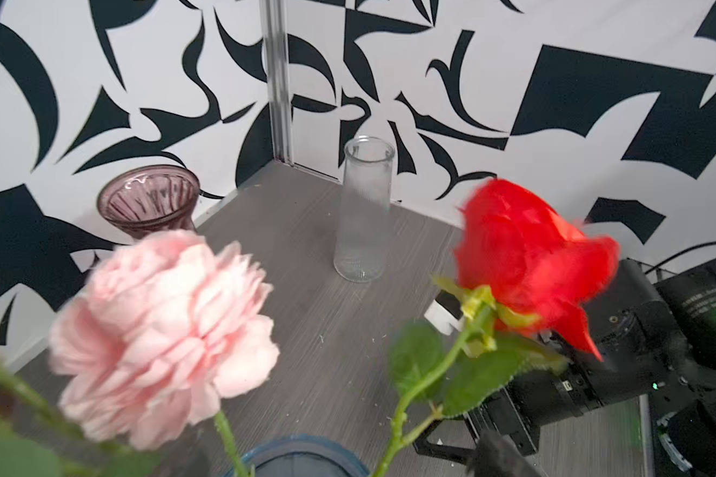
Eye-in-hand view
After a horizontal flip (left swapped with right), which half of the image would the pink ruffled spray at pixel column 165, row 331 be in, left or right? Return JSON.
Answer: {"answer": "right"}
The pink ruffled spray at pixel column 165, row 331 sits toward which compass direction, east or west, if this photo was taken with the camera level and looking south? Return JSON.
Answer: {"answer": "east"}
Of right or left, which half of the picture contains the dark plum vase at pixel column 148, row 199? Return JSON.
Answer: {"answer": "left"}
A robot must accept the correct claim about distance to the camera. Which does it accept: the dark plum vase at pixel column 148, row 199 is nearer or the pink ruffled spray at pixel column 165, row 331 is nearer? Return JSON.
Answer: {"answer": "the pink ruffled spray is nearer"}
